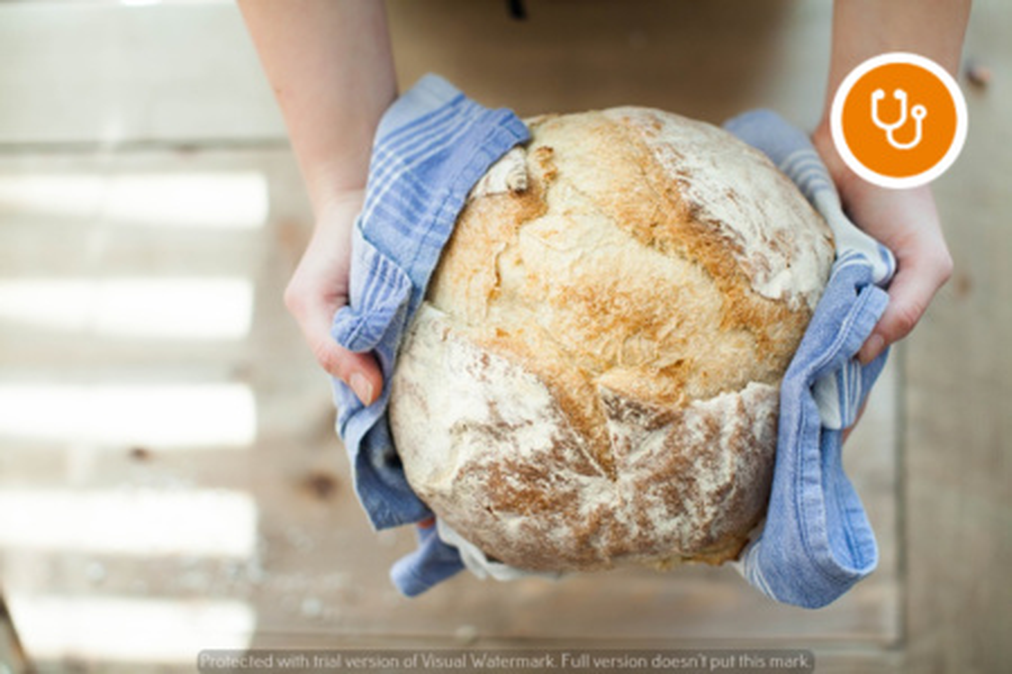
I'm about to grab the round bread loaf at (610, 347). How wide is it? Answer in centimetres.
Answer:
23.6 cm
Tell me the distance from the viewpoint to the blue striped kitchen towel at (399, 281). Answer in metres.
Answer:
0.631 m
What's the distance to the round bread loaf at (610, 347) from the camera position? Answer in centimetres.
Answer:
60.9 cm
